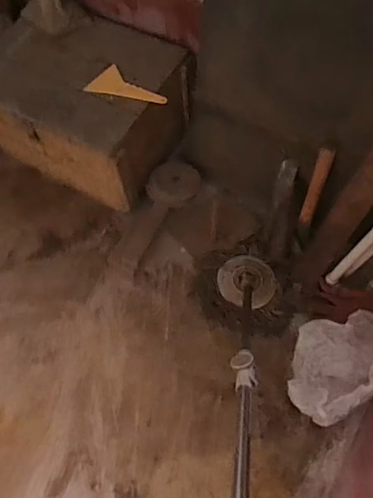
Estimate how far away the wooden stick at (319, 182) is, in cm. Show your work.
Endpoints: (329, 147), (302, 227)
Actual span ≈ 20.4 cm
Apparent span = √((329 − 302)² + (227 − 147)²) = 84 px
Focal length ≈ 440 px
Depth = focal length × actual span / apparent span = 440 × 20.4 / 84 = 106.9 cm
